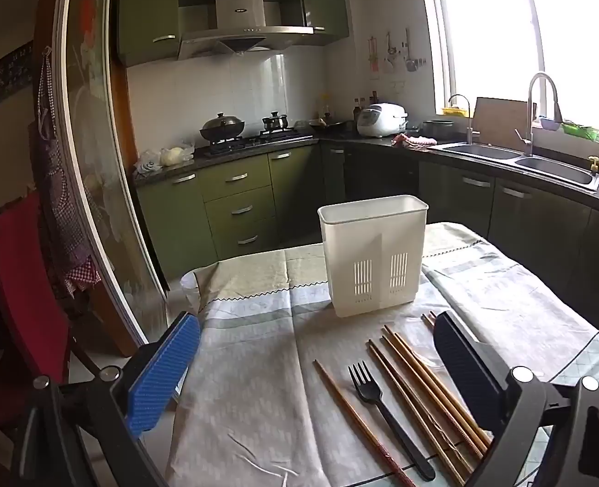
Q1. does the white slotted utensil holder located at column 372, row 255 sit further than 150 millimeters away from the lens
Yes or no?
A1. yes

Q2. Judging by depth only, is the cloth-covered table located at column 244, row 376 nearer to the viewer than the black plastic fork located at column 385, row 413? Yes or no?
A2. no

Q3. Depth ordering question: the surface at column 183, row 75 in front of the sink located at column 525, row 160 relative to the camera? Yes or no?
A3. no

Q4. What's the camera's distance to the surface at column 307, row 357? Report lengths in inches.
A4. Estimated at 13.8 inches.

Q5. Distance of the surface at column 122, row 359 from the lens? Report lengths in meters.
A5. Maybe 1.247 meters.

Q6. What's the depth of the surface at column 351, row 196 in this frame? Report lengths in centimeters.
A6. Approximately 176.6 centimeters.

